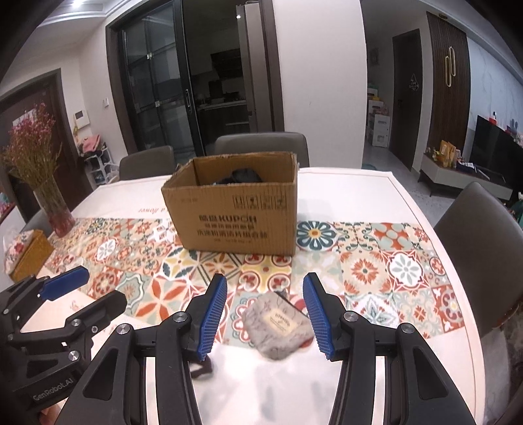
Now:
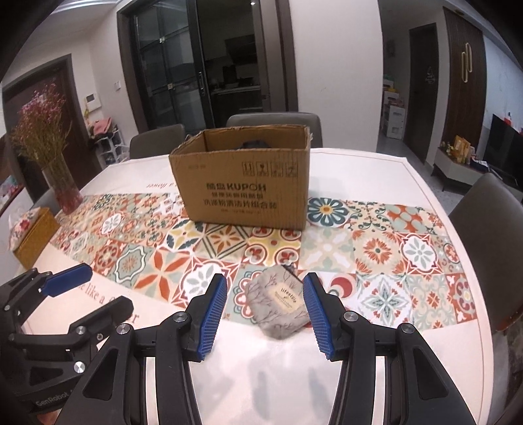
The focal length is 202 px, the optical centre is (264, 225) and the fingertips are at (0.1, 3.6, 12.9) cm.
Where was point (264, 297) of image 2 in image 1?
[260, 323]
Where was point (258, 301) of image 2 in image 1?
[255, 327]
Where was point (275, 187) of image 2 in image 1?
[265, 218]
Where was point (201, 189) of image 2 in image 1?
[194, 220]
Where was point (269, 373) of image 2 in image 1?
[269, 389]
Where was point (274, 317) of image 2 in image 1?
[271, 341]
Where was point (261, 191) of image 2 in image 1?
[252, 222]
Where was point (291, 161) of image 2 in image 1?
[279, 195]
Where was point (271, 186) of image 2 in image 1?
[261, 217]
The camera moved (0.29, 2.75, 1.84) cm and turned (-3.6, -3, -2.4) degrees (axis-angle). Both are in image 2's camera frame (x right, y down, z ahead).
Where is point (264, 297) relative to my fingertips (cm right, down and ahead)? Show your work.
Match in image 1: (260, 323)
Lens distortion: too large to triangulate
Depth by eye ~ 25.0 cm
Right of the camera ~ 0.0 cm
Down from the camera ~ 9.3 cm
From the fingertips = (right, down, depth) - fingertips = (0.0, 9.3, 25.0) - (0.1, 3.6, 12.9) = (-0.1, 5.7, 12.1) cm
Between the fingers? no
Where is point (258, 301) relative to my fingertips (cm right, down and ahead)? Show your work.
Match in image 1: (255, 327)
Lens distortion: too large to triangulate
Depth by eye ~ 24.5 cm
Right of the camera ~ -0.8 cm
Down from the camera ~ 9.8 cm
From the fingertips = (right, down, depth) - fingertips = (-0.8, 9.8, 24.5) - (0.1, 3.6, 12.9) = (-0.9, 6.2, 11.6) cm
Between the fingers? no
